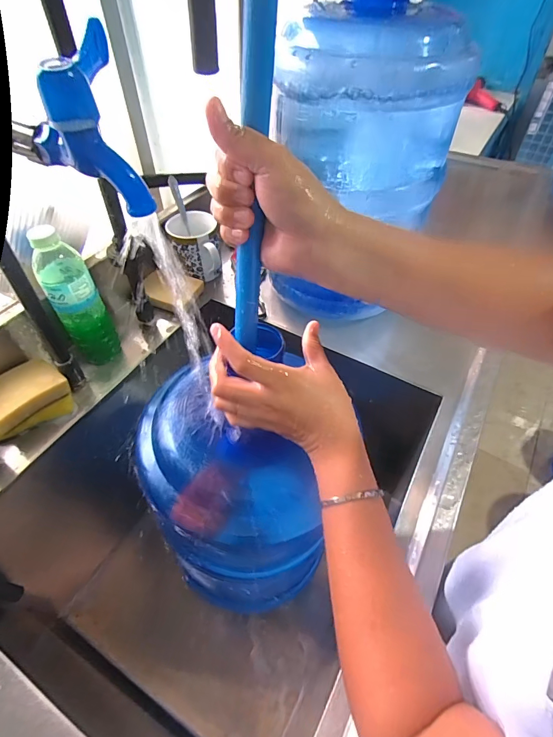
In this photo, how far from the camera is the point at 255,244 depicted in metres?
0.300

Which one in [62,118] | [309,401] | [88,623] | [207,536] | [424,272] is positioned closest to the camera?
[62,118]

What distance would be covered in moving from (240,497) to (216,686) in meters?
0.450

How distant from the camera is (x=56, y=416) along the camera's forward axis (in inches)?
21.01

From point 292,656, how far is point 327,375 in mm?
568

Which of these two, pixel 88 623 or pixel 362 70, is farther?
pixel 88 623

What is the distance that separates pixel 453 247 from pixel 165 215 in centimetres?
54.3

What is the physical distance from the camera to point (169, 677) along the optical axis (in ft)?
2.068

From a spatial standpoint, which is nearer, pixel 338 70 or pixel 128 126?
pixel 338 70

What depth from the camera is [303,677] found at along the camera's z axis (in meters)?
0.630

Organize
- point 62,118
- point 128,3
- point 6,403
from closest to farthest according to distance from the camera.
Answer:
point 62,118 < point 6,403 < point 128,3

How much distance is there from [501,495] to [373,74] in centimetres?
140.4

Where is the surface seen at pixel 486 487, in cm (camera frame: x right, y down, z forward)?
(75.2, 42.4, 137.8)

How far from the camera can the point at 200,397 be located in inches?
16.56

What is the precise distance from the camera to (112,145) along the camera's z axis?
68.6cm

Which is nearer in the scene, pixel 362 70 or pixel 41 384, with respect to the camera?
pixel 362 70

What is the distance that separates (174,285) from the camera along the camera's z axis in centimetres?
30.3

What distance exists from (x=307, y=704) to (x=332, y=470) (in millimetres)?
526

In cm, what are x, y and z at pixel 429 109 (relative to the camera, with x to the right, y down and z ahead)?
(16.5, -28.0, 41.6)

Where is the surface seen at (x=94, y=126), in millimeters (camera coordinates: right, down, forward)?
(-110, -145, 232)

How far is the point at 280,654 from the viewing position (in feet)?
2.137

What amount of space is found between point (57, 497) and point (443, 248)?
1.008 m

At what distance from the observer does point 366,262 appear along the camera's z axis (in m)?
0.279
